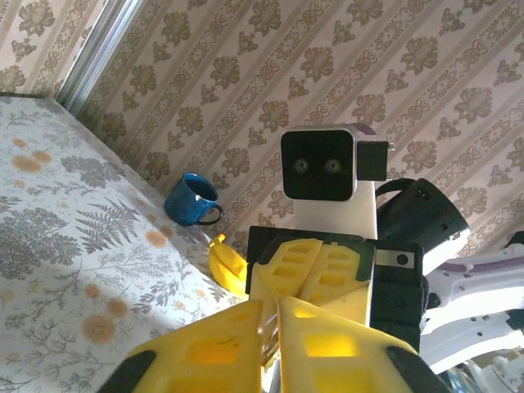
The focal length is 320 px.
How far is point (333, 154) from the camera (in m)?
0.18
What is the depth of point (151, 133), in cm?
74.7
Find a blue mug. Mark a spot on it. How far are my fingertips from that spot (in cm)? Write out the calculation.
Where the fingertips would meet: at (270, 313), depth ~ 9.4 cm
Blue mug: at (193, 196), depth ~ 63.6 cm
Ahead = object depth - fingertip depth = 63.6 - 9.4 = 54.2 cm
Right of the fingertips ~ -14.4 cm
Down from the fingertips ~ -3.5 cm
Straight-line distance = sqrt(ahead**2 + right**2 + down**2) = sqrt(54.2**2 + (-14.4)**2 + (-3.5)**2) = 56.2 cm
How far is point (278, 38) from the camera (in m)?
0.65
